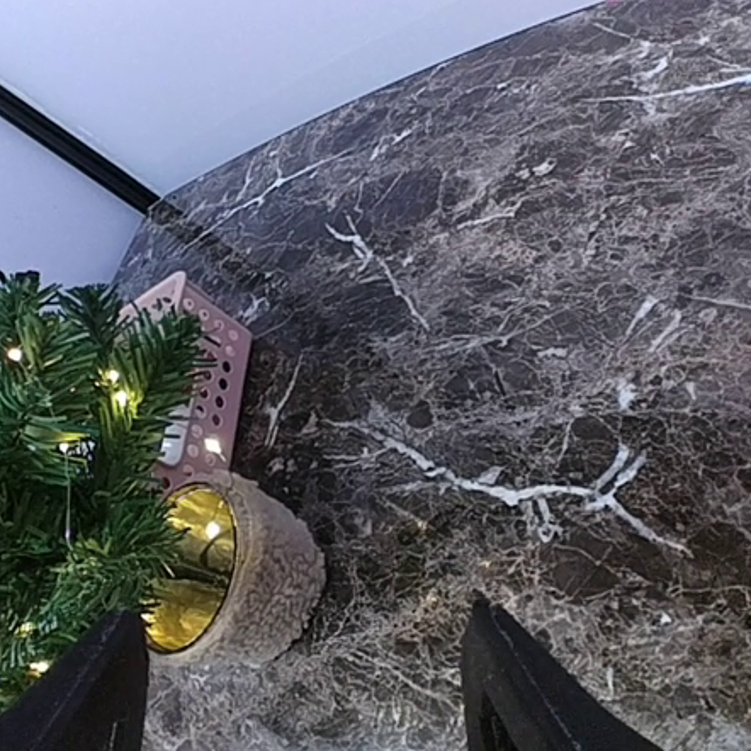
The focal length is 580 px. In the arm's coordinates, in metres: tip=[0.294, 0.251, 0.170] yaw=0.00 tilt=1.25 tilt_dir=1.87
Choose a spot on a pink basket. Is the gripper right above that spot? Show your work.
Pink basket: at (199, 446)
Spot straight below the gripper: (579, 672)
Gap right in the image ≈ -0.209 m
Gap up in the image ≈ 0.173 m
Image right, in the arm's axes = (cos(yaw), sin(yaw)) = (cos(0.00), sin(0.00)) = (1.000, 0.000)
Image up, in the arm's axes = (-sin(yaw), cos(yaw)) = (0.000, 1.000)
Move = gap right × image right + gap up × image up = -0.209 × (1.000, 0.000) + 0.173 × (0.000, 1.000) = (-0.209, 0.173) m
New position = tip + move = (0.294, 0.251) + (-0.209, 0.173) = (0.085, 0.424) m
Length of the move = √((-0.209)² + 0.173²) = 0.271 m
Lined up (within 0.02 m)? 0.271 ≥ 0.02, so no
